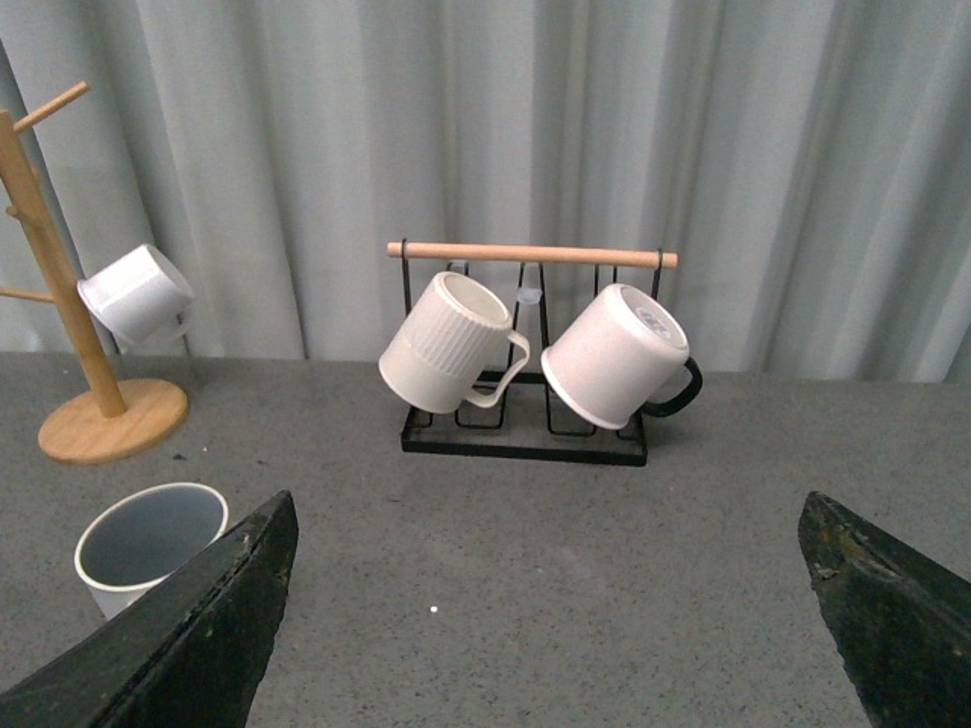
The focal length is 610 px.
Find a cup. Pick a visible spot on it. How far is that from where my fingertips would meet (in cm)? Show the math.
Where the fingertips would meet: pixel (534, 507), depth ~ 10.0 cm
Cup: pixel (433, 363), depth ~ 48.8 cm
Ahead = object depth - fingertip depth = 48.8 - 10.0 = 38.8 cm
Right of the fingertips ~ -5.1 cm
Down from the fingertips ~ -2.9 cm
Total distance = sqrt(ahead**2 + right**2 + down**2) = sqrt(38.8**2 + (-5.1)**2 + (-2.9)**2) = 39.2 cm
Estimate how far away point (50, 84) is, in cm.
54.1
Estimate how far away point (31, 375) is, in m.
0.68
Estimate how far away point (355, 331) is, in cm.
69.6
